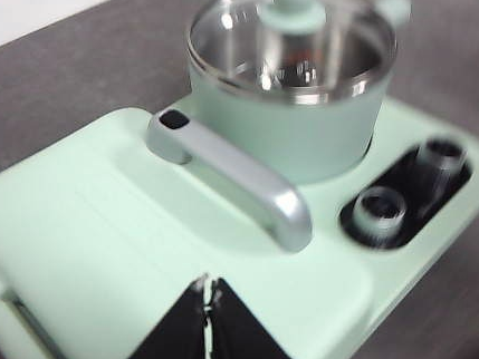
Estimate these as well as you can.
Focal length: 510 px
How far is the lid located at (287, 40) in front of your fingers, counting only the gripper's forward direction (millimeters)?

279 millimeters.

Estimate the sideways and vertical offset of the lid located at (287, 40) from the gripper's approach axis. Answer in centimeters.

It's 5.7 centimeters right and 3.3 centimeters up in the gripper's frame.

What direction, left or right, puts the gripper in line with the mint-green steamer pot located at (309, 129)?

Going by the photo, right.

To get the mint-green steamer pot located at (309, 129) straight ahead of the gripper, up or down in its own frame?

Go down.

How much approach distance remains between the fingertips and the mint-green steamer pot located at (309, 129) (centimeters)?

Around 23.5 centimeters forward.

